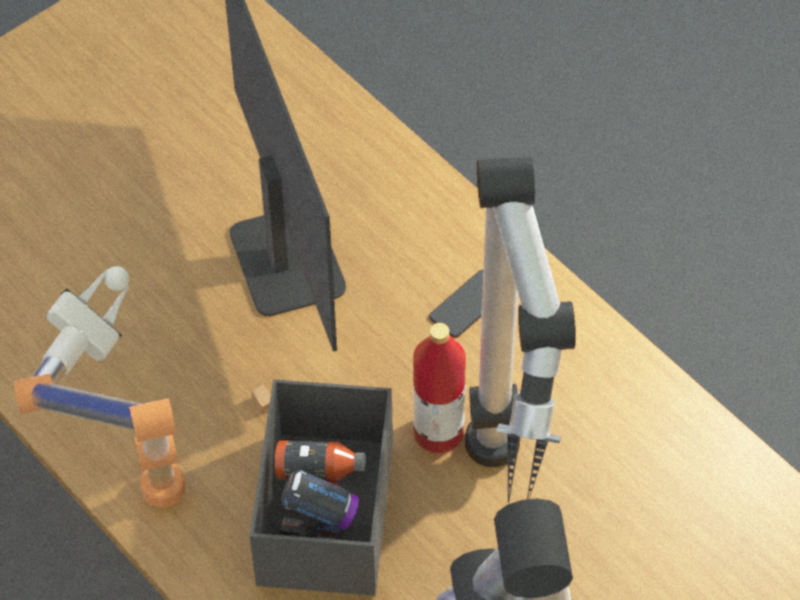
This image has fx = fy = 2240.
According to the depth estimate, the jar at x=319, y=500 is 3.6m from the camera.
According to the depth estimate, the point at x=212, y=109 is 4.3m from the camera.
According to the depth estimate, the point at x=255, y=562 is 3.7m from the camera.
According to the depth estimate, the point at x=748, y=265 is 5.0m from the camera.
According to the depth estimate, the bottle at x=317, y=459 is 3.7m from the camera.
